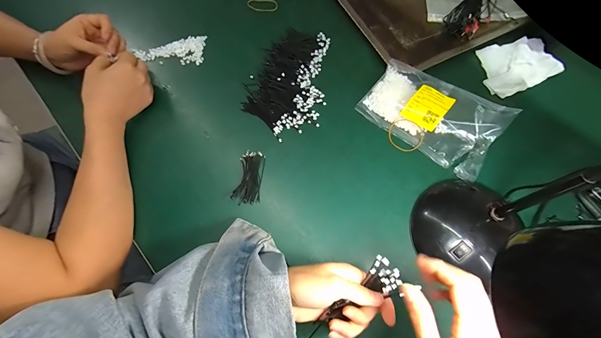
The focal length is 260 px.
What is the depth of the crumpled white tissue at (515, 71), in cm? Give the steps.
Opposite edges: (483, 84), (554, 57)
Real size ~ 12.0 cm
Size in the image = sqrt((554 - 483)**2 + (84 - 57)**2) = 76 px
Distance = focal length * real size / size in the image = 260 * 12.0 / 76 = 41.1 cm
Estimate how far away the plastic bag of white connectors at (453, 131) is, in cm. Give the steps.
Opposite edges: (382, 74), (490, 144)
Real size ~ 18.3 cm
Size in the image = sqrt((490 - 382)**2 + (144 - 74)**2) = 129 px
Distance = focal length * real size / size in the image = 260 * 18.3 / 129 = 36.9 cm
